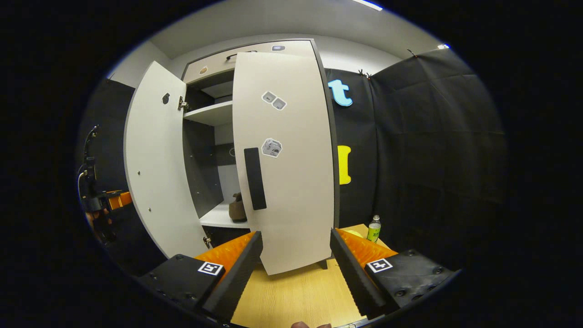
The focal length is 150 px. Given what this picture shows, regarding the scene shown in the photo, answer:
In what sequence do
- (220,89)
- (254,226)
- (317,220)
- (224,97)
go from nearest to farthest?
(254,226) < (317,220) < (220,89) < (224,97)

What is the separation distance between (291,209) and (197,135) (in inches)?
18.99

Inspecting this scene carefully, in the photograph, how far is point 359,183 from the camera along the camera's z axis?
3.715ft

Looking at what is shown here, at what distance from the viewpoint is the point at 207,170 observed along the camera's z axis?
1.878 ft

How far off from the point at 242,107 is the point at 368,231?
83.5 cm

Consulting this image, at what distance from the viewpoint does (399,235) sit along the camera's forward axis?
0.830 m

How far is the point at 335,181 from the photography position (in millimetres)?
415

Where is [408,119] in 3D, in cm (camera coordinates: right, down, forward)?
(81.8, -38.8, 73.2)

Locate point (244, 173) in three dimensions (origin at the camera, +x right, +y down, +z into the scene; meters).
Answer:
(-0.109, 0.015, 0.324)

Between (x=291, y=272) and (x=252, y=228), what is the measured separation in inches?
14.89

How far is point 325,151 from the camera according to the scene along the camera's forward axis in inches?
15.61

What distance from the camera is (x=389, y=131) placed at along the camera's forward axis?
37.84 inches

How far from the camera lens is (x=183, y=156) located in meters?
0.383

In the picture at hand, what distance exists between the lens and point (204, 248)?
389 mm

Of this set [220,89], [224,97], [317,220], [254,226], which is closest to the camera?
[254,226]

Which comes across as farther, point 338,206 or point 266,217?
point 338,206

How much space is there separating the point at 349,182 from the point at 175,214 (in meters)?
1.144

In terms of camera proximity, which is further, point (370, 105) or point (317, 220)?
point (370, 105)

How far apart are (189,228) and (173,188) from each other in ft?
0.523

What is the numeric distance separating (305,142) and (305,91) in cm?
17.0

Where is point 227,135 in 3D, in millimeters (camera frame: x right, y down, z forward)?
(-326, -181, 671)

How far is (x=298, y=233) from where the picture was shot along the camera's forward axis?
0.396 metres

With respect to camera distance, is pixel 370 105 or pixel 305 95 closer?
pixel 305 95
